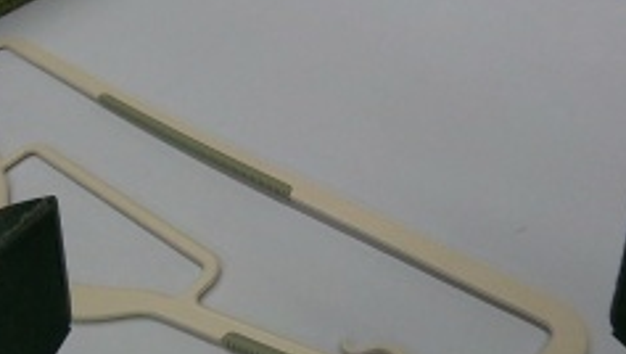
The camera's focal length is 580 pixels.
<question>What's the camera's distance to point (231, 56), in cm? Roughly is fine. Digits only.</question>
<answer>36</answer>
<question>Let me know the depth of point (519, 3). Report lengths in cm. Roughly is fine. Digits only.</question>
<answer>38</answer>
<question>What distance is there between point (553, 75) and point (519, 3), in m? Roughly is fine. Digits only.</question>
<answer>0.08</answer>
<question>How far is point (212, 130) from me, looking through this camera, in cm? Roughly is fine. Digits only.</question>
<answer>31</answer>
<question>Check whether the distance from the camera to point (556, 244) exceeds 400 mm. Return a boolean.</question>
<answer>False</answer>
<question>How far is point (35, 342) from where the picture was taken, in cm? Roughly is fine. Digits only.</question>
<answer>8</answer>
